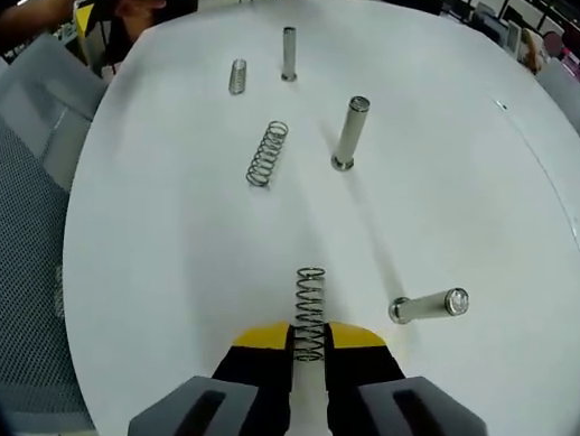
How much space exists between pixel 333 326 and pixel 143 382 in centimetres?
12.4

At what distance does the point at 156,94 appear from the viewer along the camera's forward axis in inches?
8.36

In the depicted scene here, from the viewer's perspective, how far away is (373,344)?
0.082 metres

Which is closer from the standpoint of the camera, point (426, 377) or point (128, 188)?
point (426, 377)

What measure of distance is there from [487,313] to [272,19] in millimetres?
491

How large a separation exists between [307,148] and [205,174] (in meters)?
0.077

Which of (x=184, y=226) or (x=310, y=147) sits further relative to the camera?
(x=310, y=147)

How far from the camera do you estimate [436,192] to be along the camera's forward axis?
0.516 ft

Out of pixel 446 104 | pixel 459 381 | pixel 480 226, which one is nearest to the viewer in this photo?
pixel 459 381

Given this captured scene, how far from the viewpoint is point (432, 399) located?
0.138 feet

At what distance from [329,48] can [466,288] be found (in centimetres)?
30.6

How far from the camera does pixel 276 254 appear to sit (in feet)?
0.452

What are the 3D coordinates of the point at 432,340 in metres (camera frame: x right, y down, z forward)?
(0.087, 0.075, 0.113)

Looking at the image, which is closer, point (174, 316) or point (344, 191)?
point (174, 316)

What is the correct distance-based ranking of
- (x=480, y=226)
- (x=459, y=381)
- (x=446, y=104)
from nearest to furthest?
(x=459, y=381), (x=480, y=226), (x=446, y=104)

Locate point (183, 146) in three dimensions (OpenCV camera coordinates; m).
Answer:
(-0.088, -0.059, 0.175)

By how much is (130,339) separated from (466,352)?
220 mm

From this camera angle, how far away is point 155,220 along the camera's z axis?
14.7 centimetres

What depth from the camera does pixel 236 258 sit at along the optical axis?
0.449 feet

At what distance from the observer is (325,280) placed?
131mm

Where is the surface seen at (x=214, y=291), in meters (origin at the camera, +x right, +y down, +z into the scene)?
(-0.044, 0.042, 0.128)

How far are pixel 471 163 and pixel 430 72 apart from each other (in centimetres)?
16.9

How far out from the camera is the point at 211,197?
15.4 cm
